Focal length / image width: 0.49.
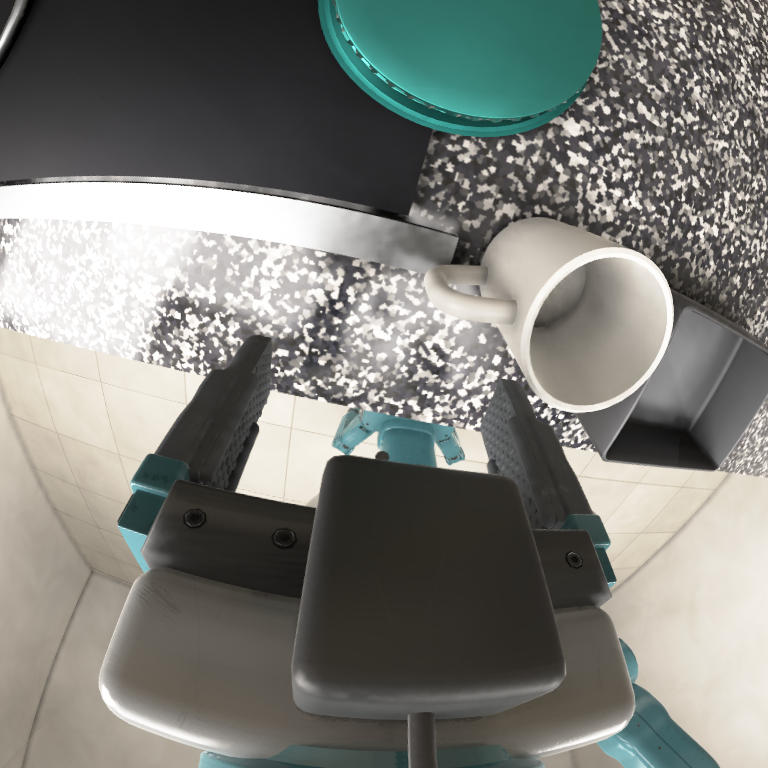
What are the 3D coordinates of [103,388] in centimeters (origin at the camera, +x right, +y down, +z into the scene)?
(-124.0, 2.0, 135.8)

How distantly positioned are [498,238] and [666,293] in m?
0.10

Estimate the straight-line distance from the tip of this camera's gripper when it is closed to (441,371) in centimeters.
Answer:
10.8

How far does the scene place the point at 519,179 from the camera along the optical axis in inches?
7.38

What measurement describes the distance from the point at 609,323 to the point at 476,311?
0.321 feet

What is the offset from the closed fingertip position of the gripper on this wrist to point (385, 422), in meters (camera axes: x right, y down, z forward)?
(0.005, 0.111, 0.932)

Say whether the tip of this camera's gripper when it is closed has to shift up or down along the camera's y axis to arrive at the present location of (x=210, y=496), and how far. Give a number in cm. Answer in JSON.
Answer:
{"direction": "down", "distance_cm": 2.2}

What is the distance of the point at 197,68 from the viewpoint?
14.2 centimetres

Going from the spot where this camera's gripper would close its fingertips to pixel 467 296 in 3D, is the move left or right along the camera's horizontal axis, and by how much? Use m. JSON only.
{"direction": "right", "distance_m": 0.035}

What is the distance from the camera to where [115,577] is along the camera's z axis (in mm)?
2438

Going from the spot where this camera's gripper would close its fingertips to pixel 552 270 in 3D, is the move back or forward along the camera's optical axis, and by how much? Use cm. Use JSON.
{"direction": "back", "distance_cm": 2.6}

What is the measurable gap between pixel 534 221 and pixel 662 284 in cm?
8.2

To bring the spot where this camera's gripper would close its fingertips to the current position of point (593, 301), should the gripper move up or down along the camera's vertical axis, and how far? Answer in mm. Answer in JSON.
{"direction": "up", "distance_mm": 51}

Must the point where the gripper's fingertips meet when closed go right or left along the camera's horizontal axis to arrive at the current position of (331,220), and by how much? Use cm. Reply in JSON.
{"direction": "left", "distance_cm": 2.8}

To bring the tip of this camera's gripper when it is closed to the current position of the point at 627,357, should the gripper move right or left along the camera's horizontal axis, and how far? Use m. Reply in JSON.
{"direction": "right", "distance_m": 0.126}

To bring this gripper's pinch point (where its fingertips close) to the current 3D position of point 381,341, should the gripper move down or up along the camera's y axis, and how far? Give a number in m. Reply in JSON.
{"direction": "up", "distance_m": 0.028}

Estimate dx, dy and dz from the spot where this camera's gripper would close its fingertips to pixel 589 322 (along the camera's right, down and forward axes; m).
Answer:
(0.125, -0.038, 0.046)

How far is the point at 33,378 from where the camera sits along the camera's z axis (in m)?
1.33

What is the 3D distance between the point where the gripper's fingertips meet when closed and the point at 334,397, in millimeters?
117

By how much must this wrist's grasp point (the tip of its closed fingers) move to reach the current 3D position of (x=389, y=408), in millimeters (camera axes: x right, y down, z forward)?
(4, 17, 117)
